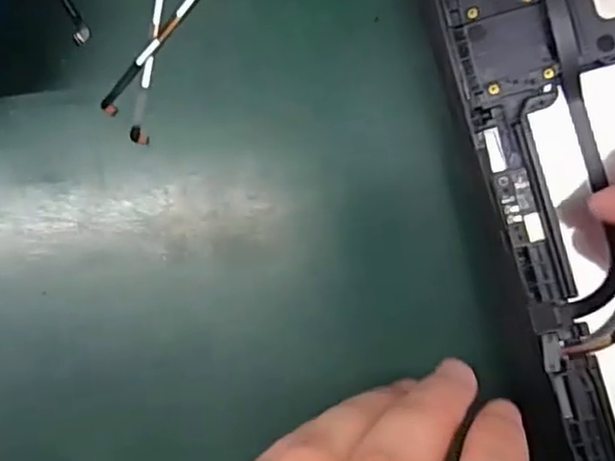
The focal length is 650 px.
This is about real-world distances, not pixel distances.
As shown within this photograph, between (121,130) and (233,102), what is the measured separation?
3.9 centimetres

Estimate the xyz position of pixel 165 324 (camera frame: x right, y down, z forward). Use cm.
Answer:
(-5.0, 3.2, 21.7)

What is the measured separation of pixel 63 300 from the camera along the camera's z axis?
0.220m

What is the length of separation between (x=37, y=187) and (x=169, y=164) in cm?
4.7

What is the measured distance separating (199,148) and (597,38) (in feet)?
0.388

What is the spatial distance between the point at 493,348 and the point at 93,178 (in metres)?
0.139

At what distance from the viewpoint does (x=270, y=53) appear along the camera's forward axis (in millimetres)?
211

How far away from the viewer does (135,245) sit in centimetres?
21.2

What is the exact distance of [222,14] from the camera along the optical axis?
209mm

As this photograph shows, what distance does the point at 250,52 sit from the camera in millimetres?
210

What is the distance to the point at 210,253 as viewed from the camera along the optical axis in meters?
0.211

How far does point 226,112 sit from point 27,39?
0.077 metres

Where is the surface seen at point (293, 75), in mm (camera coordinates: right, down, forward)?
(-6, -51, 212)

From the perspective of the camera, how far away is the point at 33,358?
22.3 centimetres

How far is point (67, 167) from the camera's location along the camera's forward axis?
21.3 cm

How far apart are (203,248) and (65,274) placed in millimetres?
51

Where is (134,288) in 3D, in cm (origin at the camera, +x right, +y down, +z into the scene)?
(-6.0, 1.9, 21.5)

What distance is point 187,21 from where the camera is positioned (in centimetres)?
21.0
